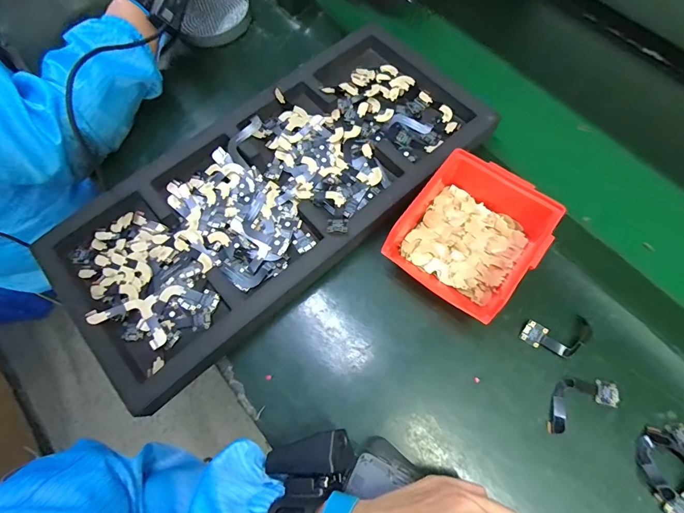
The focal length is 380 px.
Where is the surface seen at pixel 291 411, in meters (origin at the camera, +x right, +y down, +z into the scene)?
(-0.048, 0.144, 0.358)

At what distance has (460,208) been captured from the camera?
41.9 centimetres

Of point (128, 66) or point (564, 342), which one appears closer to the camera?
point (564, 342)

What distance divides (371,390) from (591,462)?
200 mm

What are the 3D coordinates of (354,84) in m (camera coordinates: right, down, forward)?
(0.016, -0.218, 0.487)

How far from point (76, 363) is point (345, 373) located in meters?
0.996

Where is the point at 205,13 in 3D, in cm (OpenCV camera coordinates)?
(-19.4, -34.5, 54.5)

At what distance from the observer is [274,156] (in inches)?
17.73

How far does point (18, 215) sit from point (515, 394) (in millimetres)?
704

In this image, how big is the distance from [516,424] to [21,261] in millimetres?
765

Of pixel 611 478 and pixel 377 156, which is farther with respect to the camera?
pixel 377 156

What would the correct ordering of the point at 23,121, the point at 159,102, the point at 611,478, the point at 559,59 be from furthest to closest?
the point at 559,59, the point at 159,102, the point at 23,121, the point at 611,478

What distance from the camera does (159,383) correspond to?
1.117 ft

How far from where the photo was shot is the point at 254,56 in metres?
0.542

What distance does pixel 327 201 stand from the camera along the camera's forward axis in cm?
42.8

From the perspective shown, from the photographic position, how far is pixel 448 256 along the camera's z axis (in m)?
0.399

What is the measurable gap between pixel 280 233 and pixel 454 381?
0.231 meters

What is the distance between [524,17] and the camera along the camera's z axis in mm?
787

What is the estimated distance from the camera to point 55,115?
395 mm

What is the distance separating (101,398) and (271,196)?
89.3cm

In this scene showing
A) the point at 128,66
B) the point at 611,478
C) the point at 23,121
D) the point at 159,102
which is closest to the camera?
the point at 611,478

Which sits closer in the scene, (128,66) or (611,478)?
(611,478)

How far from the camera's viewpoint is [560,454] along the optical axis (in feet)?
1.124
